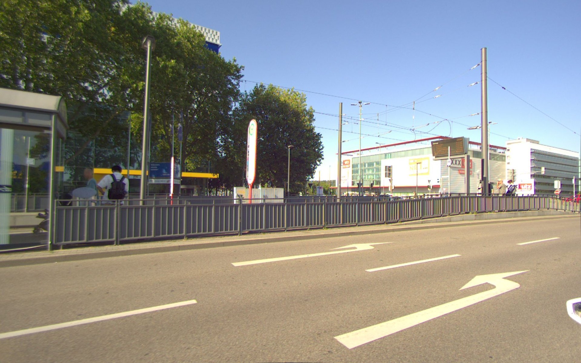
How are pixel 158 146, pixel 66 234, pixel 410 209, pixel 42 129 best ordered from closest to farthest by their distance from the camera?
1. pixel 66 234
2. pixel 42 129
3. pixel 410 209
4. pixel 158 146

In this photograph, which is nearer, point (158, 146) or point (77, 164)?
point (158, 146)

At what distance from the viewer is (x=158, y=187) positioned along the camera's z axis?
53766 millimetres

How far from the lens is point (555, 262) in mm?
6220

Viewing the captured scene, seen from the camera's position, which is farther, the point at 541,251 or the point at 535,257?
the point at 541,251

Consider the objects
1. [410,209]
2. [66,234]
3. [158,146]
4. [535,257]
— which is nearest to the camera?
[66,234]

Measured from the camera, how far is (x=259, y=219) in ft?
27.3

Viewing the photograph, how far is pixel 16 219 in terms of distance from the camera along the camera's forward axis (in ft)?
41.7

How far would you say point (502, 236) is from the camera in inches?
373

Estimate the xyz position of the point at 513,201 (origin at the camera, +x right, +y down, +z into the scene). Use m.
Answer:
(12.35, 0.96, 16.71)

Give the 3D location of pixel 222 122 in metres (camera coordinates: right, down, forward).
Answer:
(-8.49, -7.13, 36.29)

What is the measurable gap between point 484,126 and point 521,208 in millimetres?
5648

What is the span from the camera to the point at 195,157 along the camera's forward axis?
44745mm

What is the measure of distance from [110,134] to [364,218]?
1317 inches

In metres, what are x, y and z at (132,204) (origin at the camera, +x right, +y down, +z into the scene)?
(-3.53, 0.44, 6.57)

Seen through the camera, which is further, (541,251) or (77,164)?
(77,164)

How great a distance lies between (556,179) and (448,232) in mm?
51511

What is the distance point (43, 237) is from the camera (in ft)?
23.0

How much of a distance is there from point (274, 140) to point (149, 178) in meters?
16.4

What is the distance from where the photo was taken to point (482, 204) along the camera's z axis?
48.9ft

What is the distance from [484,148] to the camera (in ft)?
51.7

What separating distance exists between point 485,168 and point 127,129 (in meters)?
33.5

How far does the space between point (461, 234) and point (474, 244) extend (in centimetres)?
172
